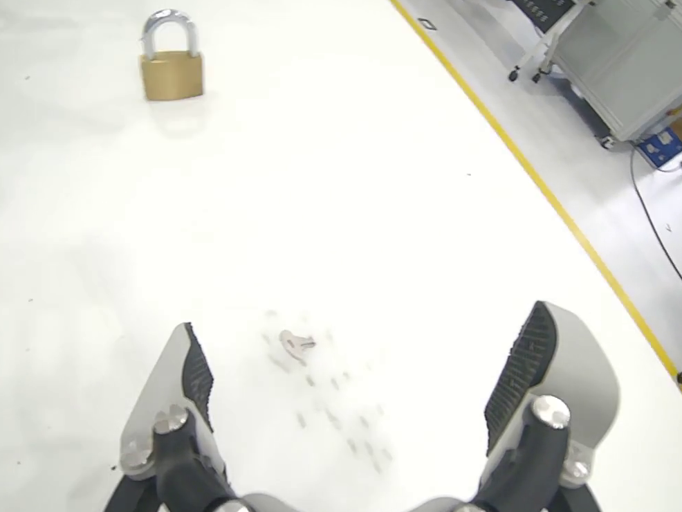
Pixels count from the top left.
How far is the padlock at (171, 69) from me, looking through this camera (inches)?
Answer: Depth: 9.2 inches.
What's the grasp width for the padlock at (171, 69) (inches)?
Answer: Close to 1.7 inches.
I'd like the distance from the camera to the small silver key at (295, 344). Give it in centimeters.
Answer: 20.5 centimeters or so.
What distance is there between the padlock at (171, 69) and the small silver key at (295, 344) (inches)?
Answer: Approximately 8.7 inches.
